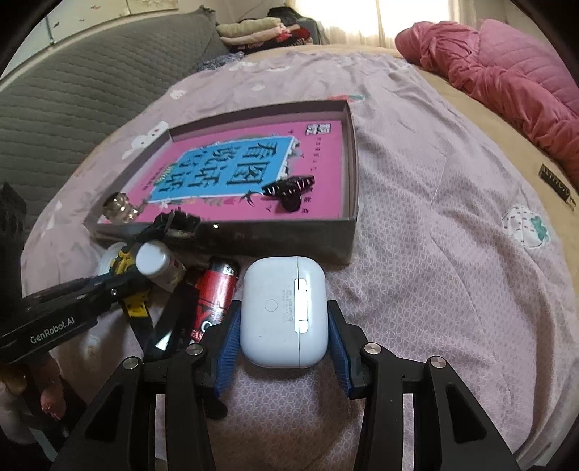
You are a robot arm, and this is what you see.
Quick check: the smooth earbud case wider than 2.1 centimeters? Yes.
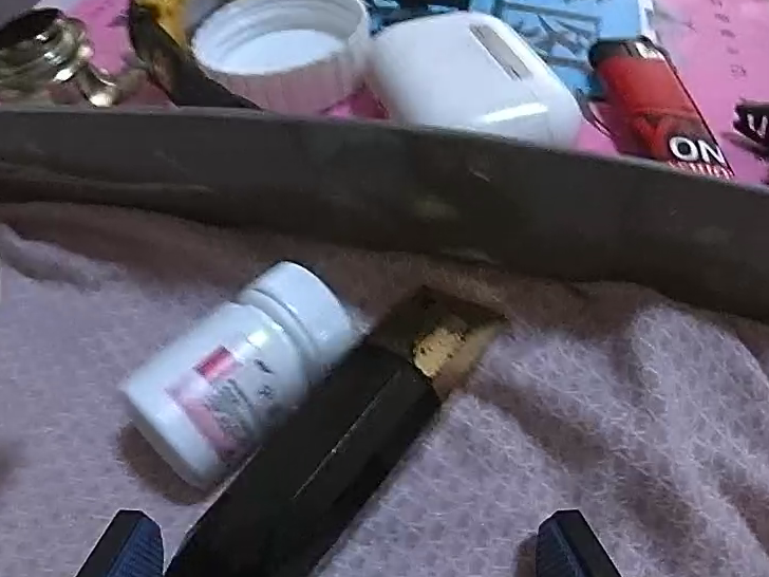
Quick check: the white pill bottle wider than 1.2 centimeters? Yes.
